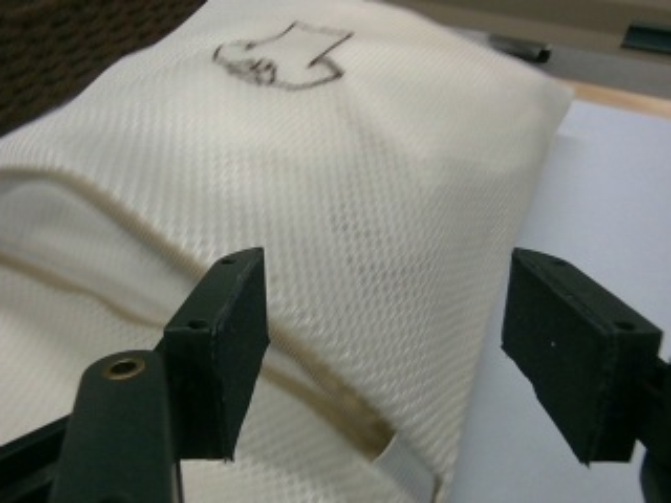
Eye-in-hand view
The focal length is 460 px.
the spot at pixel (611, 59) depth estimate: 183.4 cm
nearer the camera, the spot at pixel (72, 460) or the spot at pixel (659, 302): The spot at pixel (72, 460)
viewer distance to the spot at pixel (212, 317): 7.0 cm
